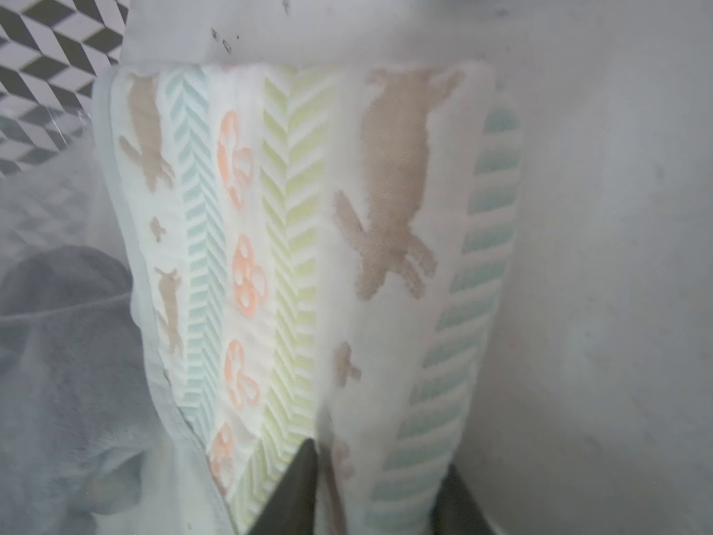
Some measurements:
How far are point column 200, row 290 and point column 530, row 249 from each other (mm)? 129 millimeters.
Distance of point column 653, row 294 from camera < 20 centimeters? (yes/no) Yes.
